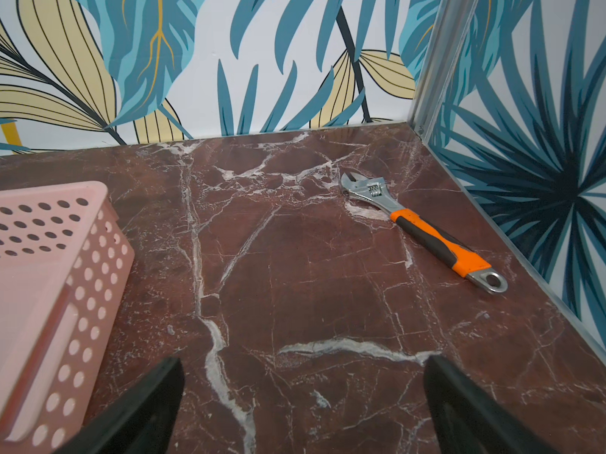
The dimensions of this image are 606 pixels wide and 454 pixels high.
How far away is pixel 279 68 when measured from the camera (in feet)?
1.315

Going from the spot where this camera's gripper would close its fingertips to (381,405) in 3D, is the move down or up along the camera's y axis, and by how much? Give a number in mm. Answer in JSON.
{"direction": "down", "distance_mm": 71}

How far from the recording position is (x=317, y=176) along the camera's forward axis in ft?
1.159

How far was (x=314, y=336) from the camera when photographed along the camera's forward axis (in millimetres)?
217

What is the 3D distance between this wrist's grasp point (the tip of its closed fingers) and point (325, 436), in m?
0.117

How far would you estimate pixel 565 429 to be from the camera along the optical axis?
179 mm

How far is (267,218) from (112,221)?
0.149 metres

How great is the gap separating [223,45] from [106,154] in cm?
23.3

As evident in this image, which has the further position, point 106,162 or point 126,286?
point 106,162

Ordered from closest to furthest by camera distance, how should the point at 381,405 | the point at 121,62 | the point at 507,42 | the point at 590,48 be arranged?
the point at 381,405 → the point at 590,48 → the point at 507,42 → the point at 121,62

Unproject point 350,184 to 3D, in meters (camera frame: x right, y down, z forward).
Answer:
(0.060, -0.051, 0.323)

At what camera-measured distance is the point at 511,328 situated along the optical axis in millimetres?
222

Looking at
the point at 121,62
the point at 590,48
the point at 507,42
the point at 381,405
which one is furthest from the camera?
the point at 121,62

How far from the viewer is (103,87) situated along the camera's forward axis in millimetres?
376

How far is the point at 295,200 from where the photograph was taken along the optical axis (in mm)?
322

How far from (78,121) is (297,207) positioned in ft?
1.254

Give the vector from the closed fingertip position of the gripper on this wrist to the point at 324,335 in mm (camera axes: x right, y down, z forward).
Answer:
(18, 36, 122)

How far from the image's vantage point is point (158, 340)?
214 millimetres

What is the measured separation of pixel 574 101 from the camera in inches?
10.05

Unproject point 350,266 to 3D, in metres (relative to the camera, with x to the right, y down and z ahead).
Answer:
(0.049, 0.037, 0.262)

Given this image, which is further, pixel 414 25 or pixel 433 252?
pixel 414 25

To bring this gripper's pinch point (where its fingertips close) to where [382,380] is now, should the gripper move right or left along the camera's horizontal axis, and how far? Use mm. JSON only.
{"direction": "right", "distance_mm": 61}

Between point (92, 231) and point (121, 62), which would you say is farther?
point (121, 62)

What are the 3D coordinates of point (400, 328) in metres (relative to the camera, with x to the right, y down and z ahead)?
(0.085, 0.082, 0.223)

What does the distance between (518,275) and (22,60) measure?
2.138ft

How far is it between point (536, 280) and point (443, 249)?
9.2 cm

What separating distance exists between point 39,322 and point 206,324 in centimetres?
10.8
